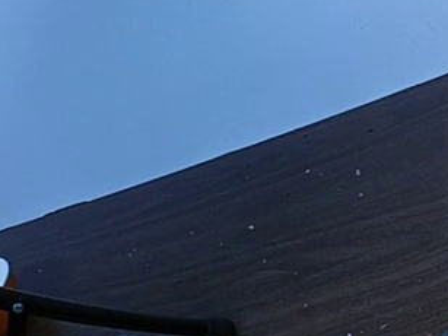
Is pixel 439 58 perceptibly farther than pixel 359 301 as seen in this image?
Yes

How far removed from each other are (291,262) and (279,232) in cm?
4.3

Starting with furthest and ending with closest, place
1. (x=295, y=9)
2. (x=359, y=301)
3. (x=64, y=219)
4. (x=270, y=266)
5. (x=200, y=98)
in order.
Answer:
(x=64, y=219) > (x=200, y=98) > (x=295, y=9) > (x=270, y=266) > (x=359, y=301)

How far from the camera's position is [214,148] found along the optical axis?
0.617 m

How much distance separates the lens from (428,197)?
38.1 centimetres

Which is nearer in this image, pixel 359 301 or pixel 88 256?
pixel 359 301

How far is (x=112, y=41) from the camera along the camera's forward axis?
0.563 m

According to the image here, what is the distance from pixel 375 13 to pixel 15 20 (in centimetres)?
43.6

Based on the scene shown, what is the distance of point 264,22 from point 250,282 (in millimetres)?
286

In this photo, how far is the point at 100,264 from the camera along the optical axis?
0.527 m

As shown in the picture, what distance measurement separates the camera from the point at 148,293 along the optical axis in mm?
448

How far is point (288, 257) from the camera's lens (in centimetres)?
40.5

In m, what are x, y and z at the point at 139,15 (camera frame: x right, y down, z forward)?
(-0.099, -0.171, 0.543)

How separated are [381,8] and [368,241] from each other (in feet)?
0.894

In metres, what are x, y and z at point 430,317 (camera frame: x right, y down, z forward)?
(0.129, 0.099, 0.289)

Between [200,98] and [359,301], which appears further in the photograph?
[200,98]

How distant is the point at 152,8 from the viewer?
1.759ft

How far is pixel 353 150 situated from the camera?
1.606 feet

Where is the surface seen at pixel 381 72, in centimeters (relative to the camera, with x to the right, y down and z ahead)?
(18.1, -10.8, 54.0)

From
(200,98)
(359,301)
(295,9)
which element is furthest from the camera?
(200,98)

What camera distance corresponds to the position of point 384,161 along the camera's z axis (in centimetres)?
45.1

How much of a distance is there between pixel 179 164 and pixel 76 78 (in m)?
0.170

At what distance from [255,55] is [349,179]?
18.6 cm
